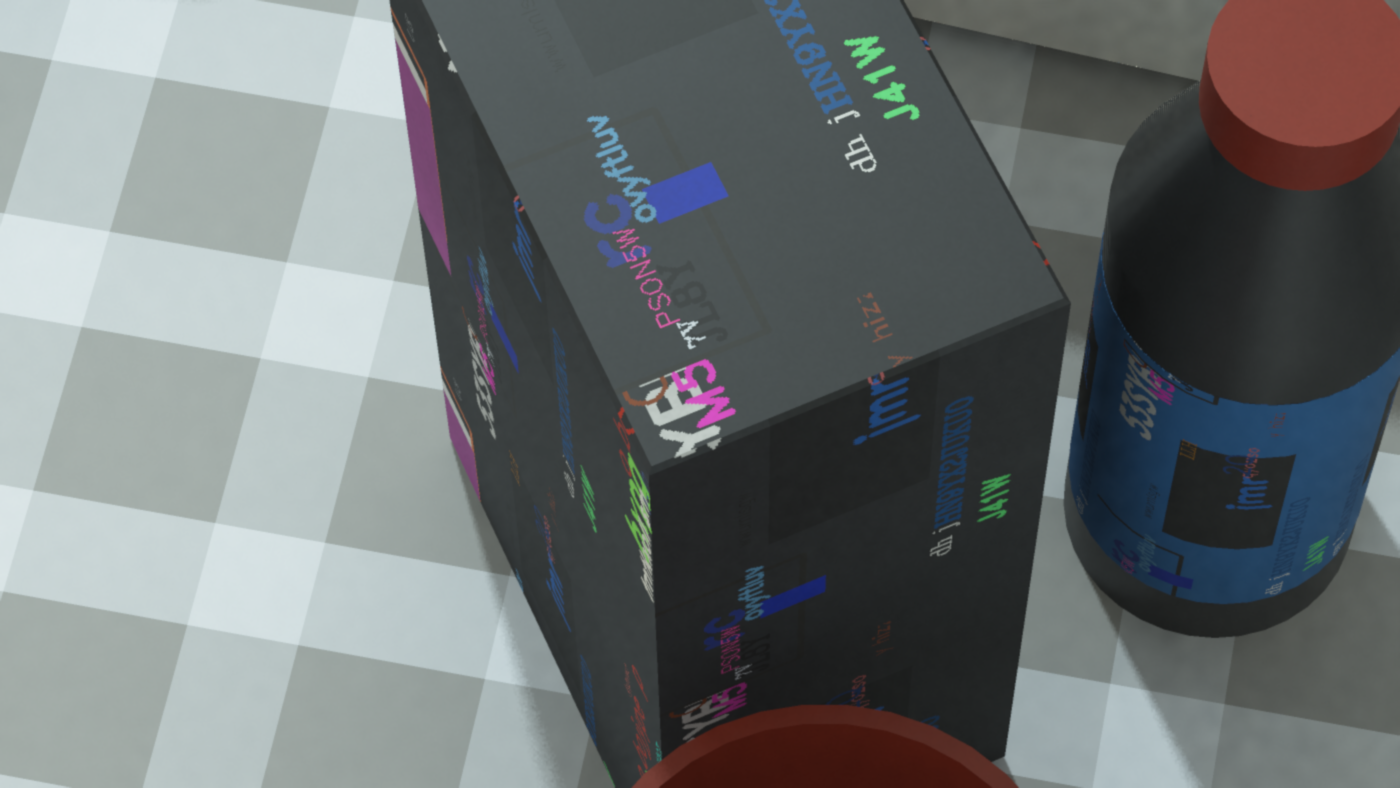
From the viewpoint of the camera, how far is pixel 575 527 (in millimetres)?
670

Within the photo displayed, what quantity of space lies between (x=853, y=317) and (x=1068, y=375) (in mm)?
191

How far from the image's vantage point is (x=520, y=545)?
0.740 meters

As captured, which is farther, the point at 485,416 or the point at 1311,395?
the point at 485,416

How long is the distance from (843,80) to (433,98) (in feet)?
0.214

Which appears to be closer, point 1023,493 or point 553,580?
point 1023,493

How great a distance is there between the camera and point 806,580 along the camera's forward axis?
2.103ft

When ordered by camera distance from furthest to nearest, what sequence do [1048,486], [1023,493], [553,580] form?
[1048,486], [553,580], [1023,493]

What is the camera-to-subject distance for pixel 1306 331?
2.160 feet

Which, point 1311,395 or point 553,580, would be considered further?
point 553,580

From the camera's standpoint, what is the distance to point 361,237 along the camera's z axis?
79.5cm

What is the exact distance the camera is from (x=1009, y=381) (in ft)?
2.003

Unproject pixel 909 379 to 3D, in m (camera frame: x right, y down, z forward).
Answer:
(0.029, -0.002, 0.595)

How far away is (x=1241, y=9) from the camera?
0.635m

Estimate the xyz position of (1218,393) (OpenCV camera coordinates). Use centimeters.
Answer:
(8.1, 0.0, 67.5)

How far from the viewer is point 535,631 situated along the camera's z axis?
75.9 centimetres

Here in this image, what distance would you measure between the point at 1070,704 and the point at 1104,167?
10.8 centimetres

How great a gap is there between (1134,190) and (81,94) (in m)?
0.233

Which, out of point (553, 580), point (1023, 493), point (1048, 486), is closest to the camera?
point (1023, 493)

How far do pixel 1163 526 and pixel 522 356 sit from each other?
129 millimetres

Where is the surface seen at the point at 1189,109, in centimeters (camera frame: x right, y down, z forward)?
(7.4, -4.3, 65.5)

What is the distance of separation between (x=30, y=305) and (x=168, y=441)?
38 millimetres

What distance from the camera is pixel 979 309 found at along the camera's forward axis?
59.6 centimetres
